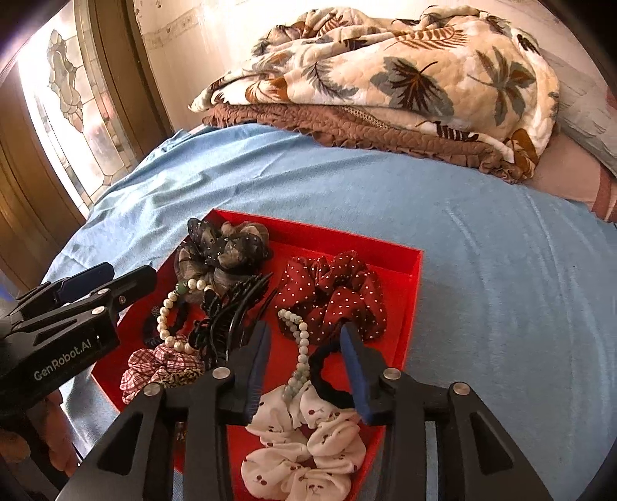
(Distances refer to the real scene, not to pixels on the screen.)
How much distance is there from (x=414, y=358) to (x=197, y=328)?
172mm

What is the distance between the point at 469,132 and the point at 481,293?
31.8cm

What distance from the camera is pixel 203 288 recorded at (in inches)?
7.88

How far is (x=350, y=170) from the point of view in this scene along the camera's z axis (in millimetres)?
351

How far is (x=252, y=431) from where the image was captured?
0.123 m

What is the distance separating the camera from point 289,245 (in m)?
0.254

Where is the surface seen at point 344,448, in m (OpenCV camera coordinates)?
(0.024, 0.112, 0.113)

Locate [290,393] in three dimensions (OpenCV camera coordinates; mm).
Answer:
(-9, 81, 136)

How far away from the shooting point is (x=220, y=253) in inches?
7.87

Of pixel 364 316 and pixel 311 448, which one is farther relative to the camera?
pixel 364 316

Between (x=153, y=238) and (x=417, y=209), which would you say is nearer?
(x=417, y=209)

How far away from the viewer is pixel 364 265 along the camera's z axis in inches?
7.89

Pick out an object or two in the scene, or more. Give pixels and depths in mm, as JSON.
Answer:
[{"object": "white cherry scrunchie", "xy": [309, 443], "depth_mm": 112}]

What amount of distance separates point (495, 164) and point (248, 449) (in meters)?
0.551

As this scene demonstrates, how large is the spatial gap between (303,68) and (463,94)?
1.002 feet

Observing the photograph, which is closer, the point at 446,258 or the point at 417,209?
the point at 446,258

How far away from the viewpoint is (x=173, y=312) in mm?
206

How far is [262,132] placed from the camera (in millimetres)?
456
